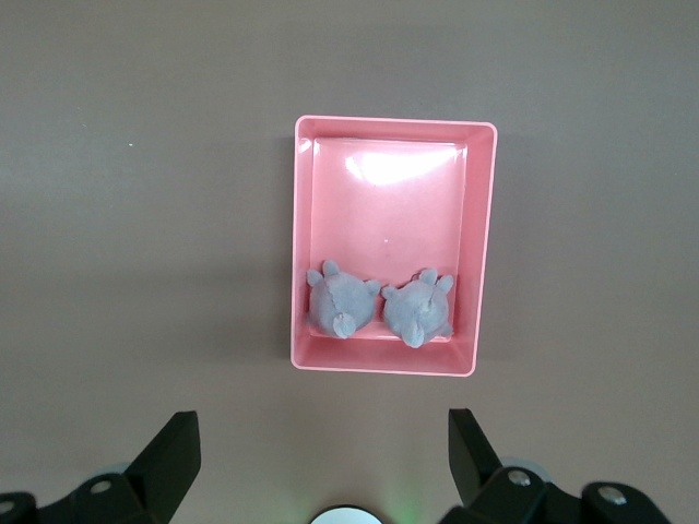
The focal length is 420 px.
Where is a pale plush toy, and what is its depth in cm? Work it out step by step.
Location: (343, 300)
Endpoints: (311, 289), (371, 316)
Size in the image = √((371 - 311)² + (316 - 289)²) = 66 px
True size ≈ 9.3 cm
Distance from the camera = focal length × true size / size in the image = 420 × 9.3 / 66 = 59.2 cm
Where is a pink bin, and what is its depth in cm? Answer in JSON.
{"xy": [391, 193], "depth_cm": 61.3}
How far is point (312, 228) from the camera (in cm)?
62.6
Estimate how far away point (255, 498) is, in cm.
69.8
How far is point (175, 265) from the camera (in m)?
0.636
